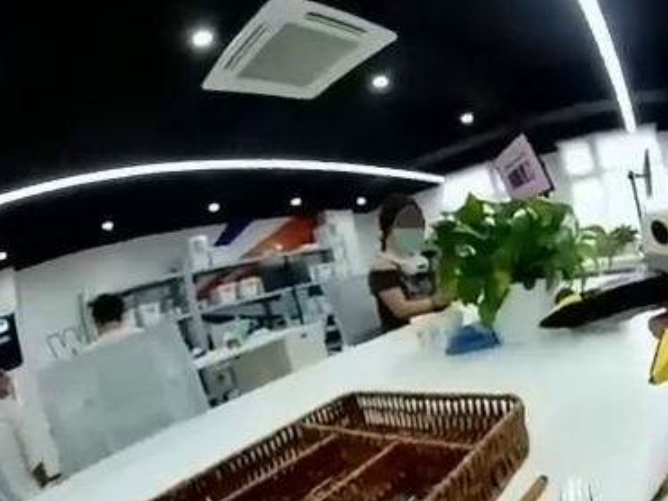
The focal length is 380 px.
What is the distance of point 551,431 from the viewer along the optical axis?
0.969ft

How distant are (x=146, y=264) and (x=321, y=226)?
2.802 m

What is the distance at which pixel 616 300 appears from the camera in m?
0.279

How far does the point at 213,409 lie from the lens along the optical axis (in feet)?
2.784

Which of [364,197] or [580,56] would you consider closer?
[580,56]

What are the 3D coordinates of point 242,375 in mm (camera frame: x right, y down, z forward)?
(-839, 1031, 3145)

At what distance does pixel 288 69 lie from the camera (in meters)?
2.355

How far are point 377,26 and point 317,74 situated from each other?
58.3 cm

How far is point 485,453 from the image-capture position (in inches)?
8.93

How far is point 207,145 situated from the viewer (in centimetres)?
344.0

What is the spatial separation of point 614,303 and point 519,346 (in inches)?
16.41

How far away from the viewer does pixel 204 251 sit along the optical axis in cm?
452.0

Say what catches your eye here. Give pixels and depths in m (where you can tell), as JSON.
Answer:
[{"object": "wicker cutlery tray", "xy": [433, 478]}, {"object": "potted plant", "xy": [508, 255], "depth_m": 0.625}]

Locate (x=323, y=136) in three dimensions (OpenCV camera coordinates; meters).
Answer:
(-0.167, -1.225, 3.962)

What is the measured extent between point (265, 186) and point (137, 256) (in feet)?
6.237

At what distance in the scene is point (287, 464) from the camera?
30.7 cm

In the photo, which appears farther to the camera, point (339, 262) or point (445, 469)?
point (339, 262)

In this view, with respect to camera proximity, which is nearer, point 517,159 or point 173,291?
point 517,159
